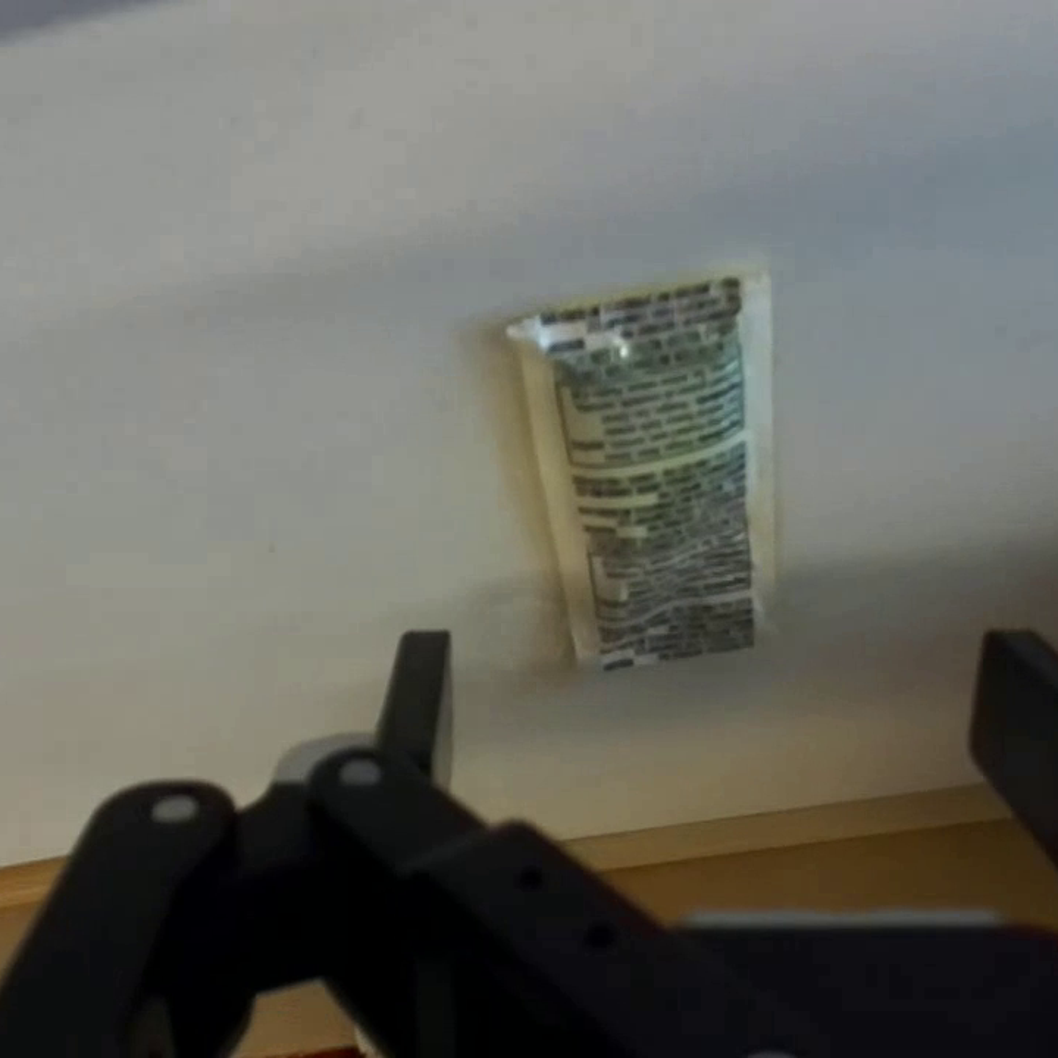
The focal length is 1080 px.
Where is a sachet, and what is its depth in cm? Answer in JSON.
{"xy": [669, 472], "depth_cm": 16.7}
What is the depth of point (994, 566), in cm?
19.1
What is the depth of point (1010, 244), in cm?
14.4
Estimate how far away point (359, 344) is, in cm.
14.9
